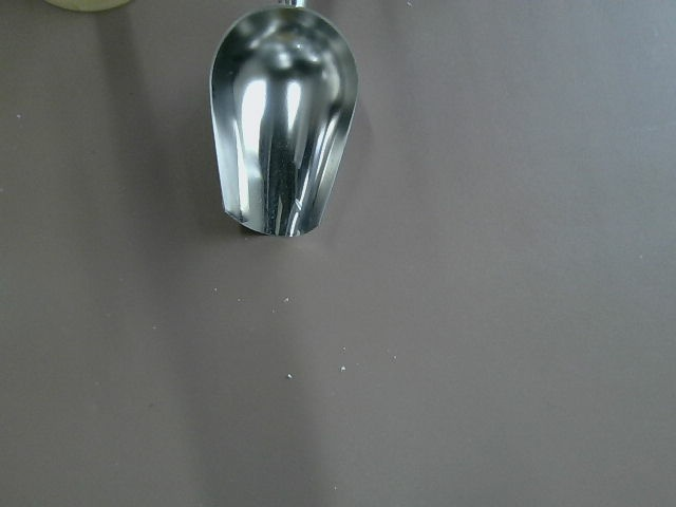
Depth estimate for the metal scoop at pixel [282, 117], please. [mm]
327 millimeters
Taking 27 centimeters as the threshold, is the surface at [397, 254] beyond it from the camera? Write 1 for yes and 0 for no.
1
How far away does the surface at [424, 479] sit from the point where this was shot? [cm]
34.9 centimeters
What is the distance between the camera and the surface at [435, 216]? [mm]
345 millimeters
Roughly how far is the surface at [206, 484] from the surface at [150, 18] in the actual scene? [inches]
13.6 inches
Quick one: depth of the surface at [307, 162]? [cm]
32.7 centimeters
